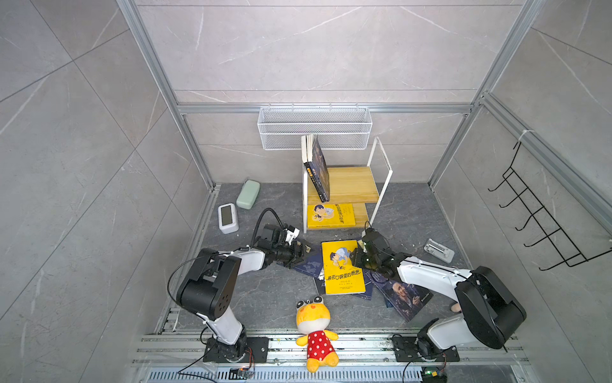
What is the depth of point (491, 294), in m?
0.489
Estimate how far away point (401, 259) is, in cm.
65.5
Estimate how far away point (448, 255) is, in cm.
95.1
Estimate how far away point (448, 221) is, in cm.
113.9
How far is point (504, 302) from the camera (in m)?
0.453
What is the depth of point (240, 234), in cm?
103.6
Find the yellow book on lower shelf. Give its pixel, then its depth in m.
(333, 214), 1.043 m
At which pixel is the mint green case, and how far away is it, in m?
(247, 195), 1.154 m
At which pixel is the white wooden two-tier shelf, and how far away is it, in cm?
(355, 185), 93.6 cm
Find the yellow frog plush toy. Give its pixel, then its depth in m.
(312, 316), 0.747 m
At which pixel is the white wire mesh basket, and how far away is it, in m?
(273, 122), 0.942 m
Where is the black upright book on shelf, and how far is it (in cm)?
(312, 153), 75.4 cm
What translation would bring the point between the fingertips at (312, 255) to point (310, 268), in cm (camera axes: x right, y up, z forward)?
-0.6, -5.3, 1.5
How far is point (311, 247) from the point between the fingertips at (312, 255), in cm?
5.8
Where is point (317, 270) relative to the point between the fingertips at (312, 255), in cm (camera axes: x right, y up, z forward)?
2.0, -5.6, 0.2
